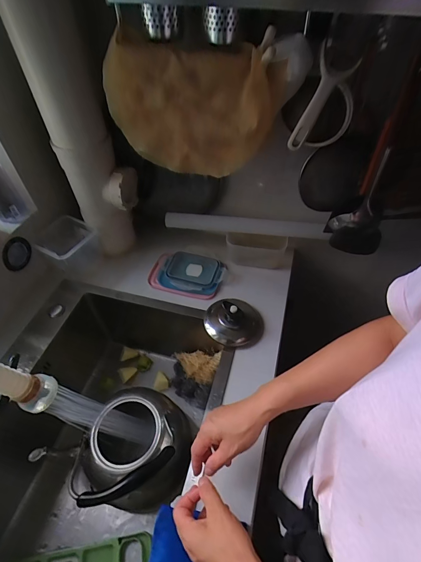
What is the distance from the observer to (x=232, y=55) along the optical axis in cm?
42.2

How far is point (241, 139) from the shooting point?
0.485 meters

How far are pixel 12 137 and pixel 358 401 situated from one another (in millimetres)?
710

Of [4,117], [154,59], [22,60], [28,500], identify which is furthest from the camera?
[28,500]

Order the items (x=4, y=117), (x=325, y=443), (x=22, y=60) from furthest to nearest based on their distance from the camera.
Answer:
(x=4, y=117) > (x=22, y=60) > (x=325, y=443)

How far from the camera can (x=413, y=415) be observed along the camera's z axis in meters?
0.217

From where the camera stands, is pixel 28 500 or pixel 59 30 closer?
pixel 59 30

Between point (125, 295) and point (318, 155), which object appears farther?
point (125, 295)

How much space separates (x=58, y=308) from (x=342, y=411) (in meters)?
0.612

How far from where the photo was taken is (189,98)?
0.460 metres

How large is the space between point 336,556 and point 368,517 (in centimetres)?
7.7

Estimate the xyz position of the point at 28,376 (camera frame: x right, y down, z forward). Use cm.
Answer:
(-22.1, 11.6, 36.9)

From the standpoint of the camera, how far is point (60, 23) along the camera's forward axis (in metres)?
0.482

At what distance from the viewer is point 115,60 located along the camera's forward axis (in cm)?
45.8

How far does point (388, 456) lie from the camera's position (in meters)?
0.229

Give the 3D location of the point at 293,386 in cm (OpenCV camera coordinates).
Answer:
(10.7, 13.7, 39.5)

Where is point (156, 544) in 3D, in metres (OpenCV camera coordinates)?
(-0.076, 0.367, 0.424)

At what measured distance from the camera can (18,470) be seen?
0.631m

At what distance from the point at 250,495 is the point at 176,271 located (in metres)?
0.470

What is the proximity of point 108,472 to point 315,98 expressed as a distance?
70.0 centimetres

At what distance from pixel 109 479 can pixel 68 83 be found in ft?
2.341

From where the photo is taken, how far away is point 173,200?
76.3 cm
